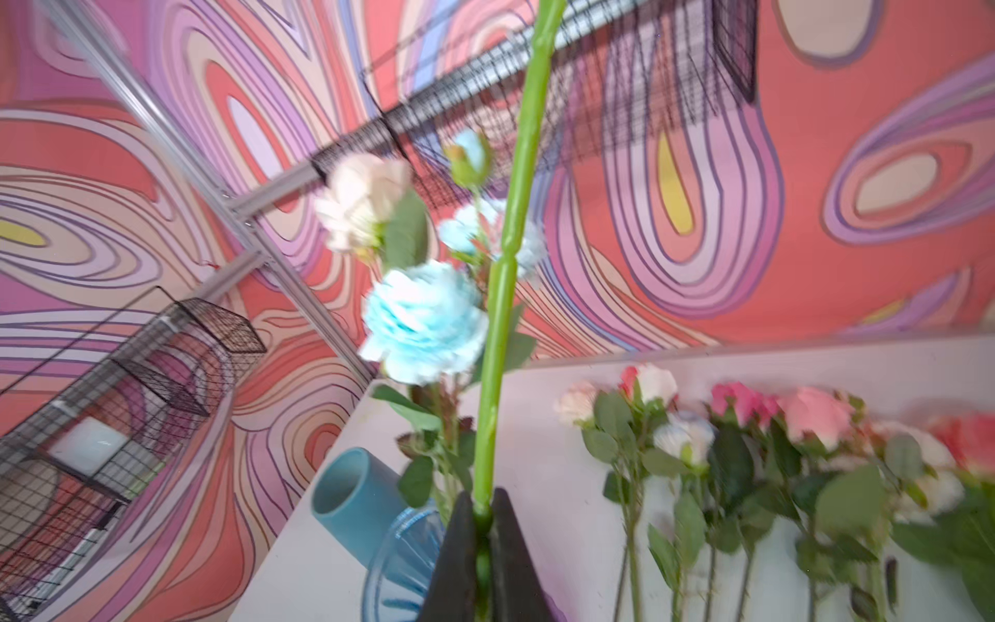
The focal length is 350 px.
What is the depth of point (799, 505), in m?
0.325
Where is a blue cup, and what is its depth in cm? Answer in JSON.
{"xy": [357, 504], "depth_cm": 33.3}
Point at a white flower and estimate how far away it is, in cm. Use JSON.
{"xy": [371, 182], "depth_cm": 24.4}
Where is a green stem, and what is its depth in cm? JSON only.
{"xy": [537, 81], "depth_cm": 6.8}
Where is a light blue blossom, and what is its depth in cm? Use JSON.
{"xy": [426, 322], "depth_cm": 18.1}
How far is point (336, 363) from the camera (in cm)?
87.3
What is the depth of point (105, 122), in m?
0.562
